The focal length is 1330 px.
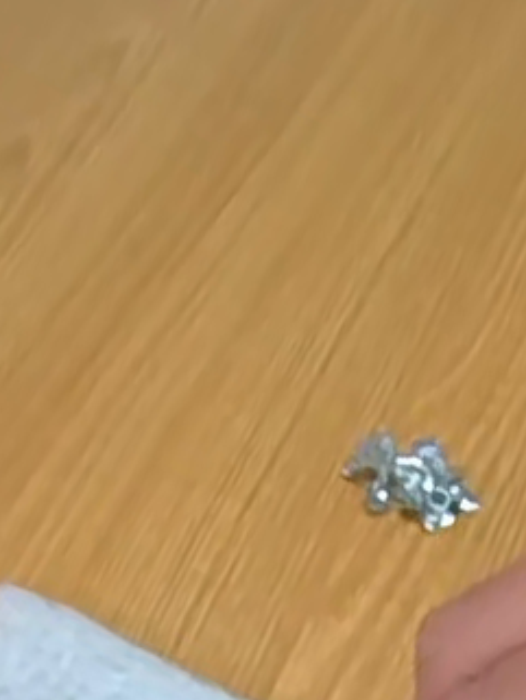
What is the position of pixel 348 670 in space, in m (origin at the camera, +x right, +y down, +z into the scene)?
(0.022, 0.081, 0.332)

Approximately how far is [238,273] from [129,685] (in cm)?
17.1

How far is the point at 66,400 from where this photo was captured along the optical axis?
0.417m

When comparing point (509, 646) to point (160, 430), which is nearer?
point (509, 646)

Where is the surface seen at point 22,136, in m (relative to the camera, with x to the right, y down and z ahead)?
(-0.094, -0.084, 0.528)

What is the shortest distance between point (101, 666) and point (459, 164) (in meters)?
0.240

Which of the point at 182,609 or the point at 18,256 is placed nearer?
the point at 182,609

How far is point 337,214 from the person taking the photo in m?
0.469

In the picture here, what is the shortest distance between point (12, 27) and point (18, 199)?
126mm

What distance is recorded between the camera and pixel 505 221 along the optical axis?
0.457 metres

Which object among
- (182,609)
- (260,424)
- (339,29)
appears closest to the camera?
(182,609)

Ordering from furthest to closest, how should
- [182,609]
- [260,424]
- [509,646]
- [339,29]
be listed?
[339,29] → [260,424] → [182,609] → [509,646]

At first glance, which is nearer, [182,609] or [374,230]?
[182,609]

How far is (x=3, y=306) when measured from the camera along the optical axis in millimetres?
457

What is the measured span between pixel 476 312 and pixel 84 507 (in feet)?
0.459

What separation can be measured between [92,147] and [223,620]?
0.231m

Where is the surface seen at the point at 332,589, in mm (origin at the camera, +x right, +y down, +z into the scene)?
(19, 64, 351)

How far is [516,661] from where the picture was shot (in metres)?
0.209

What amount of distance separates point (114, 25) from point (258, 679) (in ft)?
1.097

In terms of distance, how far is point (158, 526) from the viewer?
0.375m

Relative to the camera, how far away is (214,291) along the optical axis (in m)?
0.450

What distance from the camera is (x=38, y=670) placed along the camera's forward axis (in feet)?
1.087

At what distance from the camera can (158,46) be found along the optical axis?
1.829ft
